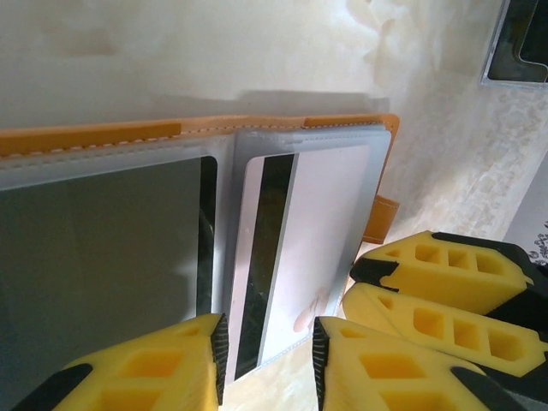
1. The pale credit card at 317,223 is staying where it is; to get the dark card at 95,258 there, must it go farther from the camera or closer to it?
farther
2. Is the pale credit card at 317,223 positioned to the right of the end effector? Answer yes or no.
Yes.
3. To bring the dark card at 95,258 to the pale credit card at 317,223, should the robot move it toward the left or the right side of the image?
right
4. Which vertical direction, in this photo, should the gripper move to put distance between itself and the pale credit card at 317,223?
down
